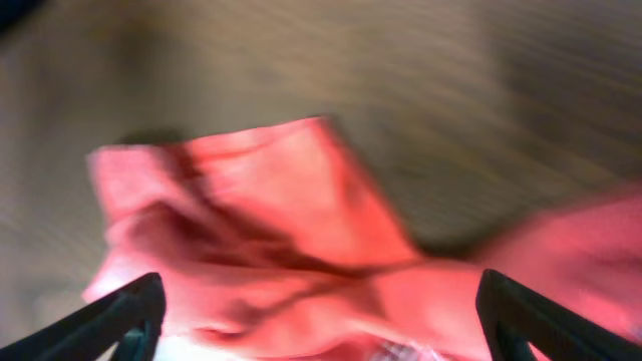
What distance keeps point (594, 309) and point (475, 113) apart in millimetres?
125

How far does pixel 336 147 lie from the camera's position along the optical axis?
21.1 cm

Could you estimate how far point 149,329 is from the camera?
88mm

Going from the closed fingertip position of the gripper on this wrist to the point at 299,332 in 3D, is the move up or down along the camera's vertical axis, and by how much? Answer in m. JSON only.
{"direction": "down", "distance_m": 0.046}

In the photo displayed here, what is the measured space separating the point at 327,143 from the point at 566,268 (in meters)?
0.155

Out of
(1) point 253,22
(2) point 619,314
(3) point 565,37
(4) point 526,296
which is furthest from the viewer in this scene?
(1) point 253,22

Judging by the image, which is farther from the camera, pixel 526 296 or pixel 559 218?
pixel 559 218

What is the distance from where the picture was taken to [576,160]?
18.9 cm

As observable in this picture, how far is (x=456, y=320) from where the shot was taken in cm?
17.4

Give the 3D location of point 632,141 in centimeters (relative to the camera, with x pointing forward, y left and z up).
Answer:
(18.5, -18.0, 2.1)

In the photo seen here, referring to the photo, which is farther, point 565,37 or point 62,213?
point 62,213

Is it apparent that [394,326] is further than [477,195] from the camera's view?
No

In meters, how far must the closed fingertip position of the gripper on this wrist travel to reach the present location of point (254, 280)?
0.101

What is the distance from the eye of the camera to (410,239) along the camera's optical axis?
0.200 m

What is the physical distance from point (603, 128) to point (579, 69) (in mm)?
38

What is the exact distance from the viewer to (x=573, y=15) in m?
0.197

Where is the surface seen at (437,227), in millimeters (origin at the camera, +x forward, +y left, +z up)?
(198, -73, -29)

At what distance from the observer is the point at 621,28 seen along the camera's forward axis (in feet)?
0.629

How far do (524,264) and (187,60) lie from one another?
261mm

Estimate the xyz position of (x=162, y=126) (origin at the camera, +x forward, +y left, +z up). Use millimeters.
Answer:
(236, 114, 38)

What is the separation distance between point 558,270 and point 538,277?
0.44 inches

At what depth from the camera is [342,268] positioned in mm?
199

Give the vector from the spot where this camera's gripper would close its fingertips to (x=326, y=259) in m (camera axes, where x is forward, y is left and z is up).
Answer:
(0.107, -0.005, -0.015)

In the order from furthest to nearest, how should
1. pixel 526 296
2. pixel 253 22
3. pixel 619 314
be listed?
pixel 253 22, pixel 619 314, pixel 526 296

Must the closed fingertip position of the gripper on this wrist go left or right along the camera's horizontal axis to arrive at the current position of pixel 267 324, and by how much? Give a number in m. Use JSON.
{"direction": "left", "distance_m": 0.027}

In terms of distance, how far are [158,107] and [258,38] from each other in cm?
8.9

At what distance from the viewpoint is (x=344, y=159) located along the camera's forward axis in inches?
8.23
